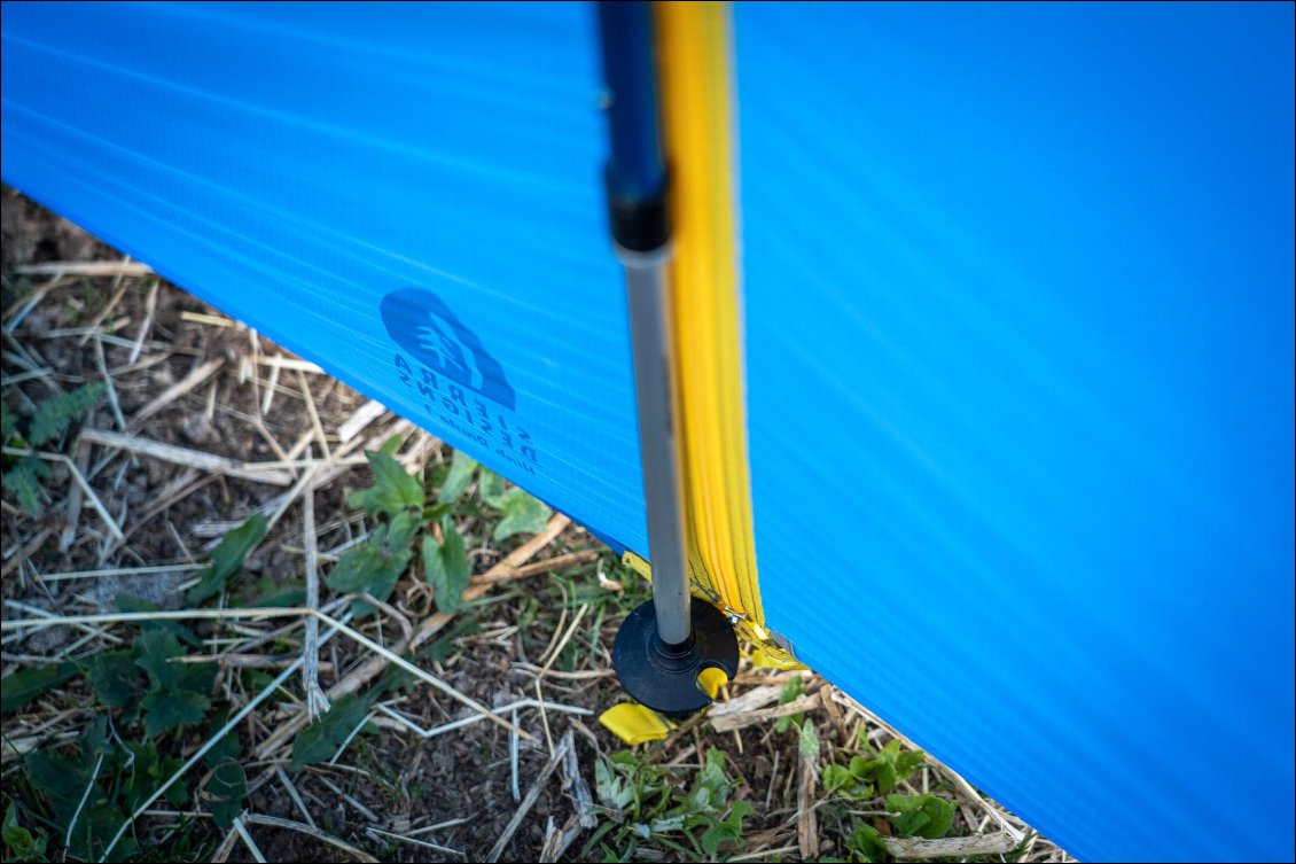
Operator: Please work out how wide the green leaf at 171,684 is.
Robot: 3.5 centimeters
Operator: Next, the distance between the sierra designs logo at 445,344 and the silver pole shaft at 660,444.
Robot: 10.7 centimeters
